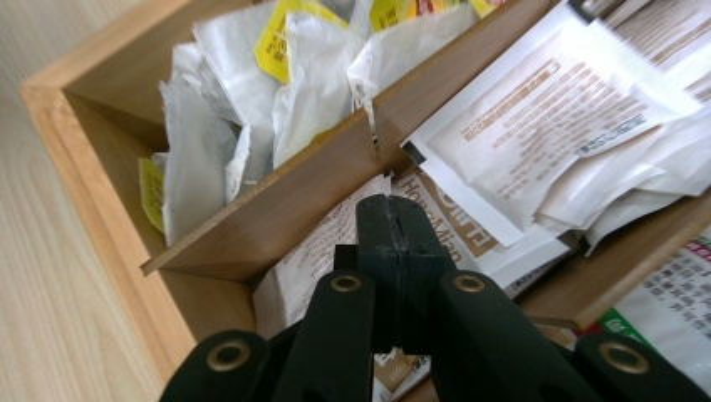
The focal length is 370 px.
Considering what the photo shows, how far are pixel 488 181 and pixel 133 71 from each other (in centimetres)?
12.2

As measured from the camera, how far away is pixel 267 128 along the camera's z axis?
0.125 m

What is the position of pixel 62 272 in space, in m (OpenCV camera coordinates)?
(-0.142, 0.035, 0.176)

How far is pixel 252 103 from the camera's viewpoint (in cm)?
12.8

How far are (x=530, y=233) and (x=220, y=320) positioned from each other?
91mm

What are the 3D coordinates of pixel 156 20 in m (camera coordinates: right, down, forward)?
(-0.063, -0.057, 0.115)

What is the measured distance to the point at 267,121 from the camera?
12.7cm

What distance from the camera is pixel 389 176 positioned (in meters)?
0.140

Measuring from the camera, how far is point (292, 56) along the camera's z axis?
112mm

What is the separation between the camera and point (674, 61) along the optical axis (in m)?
0.113

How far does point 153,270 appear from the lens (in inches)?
3.62

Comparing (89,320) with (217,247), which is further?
(89,320)

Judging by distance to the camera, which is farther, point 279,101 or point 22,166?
point 22,166

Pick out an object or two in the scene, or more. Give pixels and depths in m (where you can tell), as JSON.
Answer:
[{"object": "printed sachet", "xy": [436, 218]}, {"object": "wooden divider", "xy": [294, 210], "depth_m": 0.117}]

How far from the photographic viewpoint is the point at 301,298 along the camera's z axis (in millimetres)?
123

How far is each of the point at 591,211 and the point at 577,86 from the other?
0.039m

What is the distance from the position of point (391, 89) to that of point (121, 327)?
160mm

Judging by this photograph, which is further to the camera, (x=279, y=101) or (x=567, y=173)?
(x=279, y=101)
